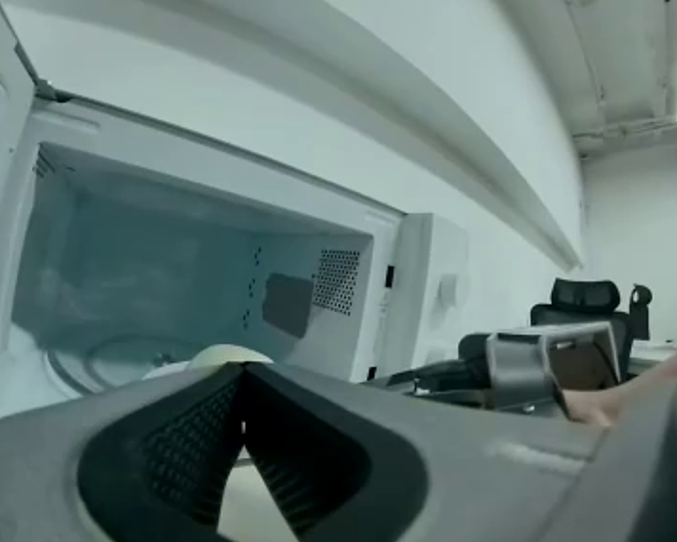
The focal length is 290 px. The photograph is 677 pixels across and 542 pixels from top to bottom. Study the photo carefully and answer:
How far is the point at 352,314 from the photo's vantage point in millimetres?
291

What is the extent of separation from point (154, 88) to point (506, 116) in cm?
132.6

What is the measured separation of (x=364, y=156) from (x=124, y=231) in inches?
24.39

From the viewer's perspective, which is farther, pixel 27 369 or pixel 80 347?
pixel 80 347

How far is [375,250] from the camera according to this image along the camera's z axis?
285 millimetres

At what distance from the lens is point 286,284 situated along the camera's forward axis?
1.245 ft

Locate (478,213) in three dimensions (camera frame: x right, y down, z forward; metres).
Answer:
(0.618, -0.231, 1.258)

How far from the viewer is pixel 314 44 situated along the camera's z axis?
1.869 ft

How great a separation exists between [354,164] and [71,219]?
0.645 m

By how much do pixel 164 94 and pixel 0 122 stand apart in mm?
460

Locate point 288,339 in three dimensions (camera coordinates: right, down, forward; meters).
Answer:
(-0.061, 0.087, 0.360)

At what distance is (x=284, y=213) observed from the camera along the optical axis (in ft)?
0.726

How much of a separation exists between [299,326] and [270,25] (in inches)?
25.46

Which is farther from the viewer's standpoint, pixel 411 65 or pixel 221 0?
pixel 411 65

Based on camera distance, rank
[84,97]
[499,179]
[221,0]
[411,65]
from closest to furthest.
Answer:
[84,97] → [221,0] → [411,65] → [499,179]

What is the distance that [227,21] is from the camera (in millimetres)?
451

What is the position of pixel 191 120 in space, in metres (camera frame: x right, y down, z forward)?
(-0.264, -0.282, 0.438)

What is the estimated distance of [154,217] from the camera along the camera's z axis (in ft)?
1.174

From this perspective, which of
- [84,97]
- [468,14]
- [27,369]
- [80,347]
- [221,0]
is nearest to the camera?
[84,97]

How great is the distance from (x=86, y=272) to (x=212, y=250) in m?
0.196

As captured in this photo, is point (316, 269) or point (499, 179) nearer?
point (316, 269)

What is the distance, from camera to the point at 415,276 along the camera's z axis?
29.7cm

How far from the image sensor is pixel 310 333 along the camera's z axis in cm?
33.1
